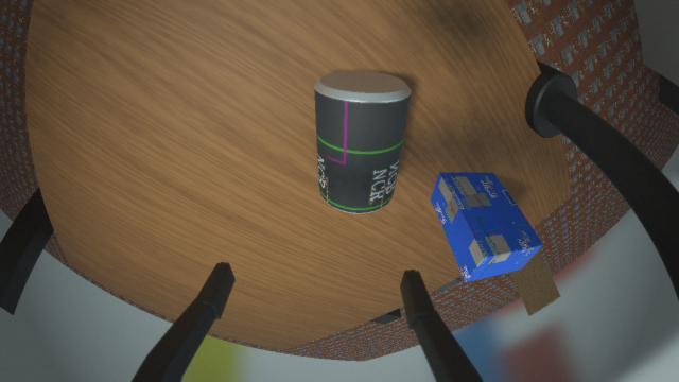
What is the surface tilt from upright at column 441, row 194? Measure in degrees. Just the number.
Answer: 0
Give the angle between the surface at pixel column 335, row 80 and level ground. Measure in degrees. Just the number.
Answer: 90
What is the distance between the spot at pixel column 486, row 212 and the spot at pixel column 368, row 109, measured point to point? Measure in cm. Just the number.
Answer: 17.8
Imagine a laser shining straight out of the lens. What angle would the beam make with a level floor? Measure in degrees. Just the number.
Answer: 49
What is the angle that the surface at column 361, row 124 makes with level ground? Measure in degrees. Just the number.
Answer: 9
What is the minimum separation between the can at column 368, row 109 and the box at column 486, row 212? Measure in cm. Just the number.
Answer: 7.2
